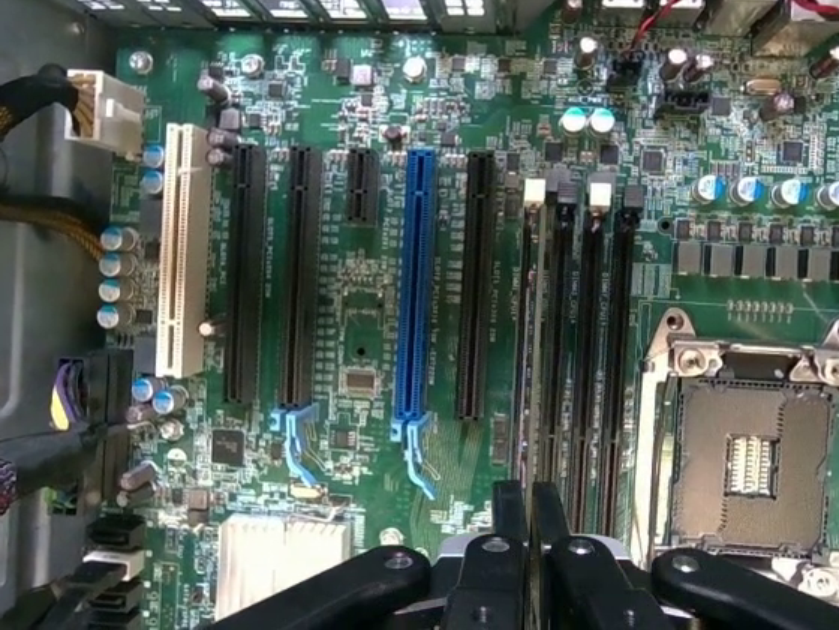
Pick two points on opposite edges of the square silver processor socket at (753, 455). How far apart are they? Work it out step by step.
Real span ≈ 7.2 cm
Edge pixels: (748, 553), (761, 342)
Span in pixels = √((761 − 748)² + (553 − 342)²) = 211 px
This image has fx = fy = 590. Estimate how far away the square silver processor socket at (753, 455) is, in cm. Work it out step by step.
Depth = focal length × real span / span in pixels = 590 × 7.2 / 211 = 20.1 cm
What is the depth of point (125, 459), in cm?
21.2
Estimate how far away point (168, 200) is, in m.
0.20
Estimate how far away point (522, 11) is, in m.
0.20
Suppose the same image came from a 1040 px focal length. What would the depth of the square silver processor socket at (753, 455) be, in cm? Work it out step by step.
Depth = focal length × real span / span in pixels = 1040 × 7.2 / 211 = 35.5 cm
